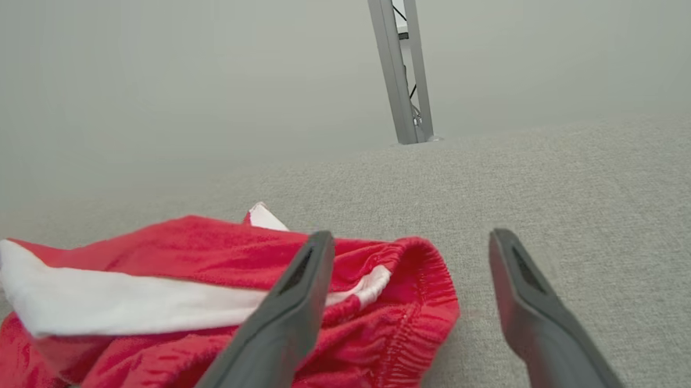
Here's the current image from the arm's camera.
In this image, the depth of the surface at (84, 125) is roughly 81.3cm.
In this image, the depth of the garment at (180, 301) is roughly 16.4cm.
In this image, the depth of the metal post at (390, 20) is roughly 60.6cm.
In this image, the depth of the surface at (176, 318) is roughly 15.8cm.
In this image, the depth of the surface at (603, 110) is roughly 59.9cm.
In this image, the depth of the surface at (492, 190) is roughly 27.7cm.
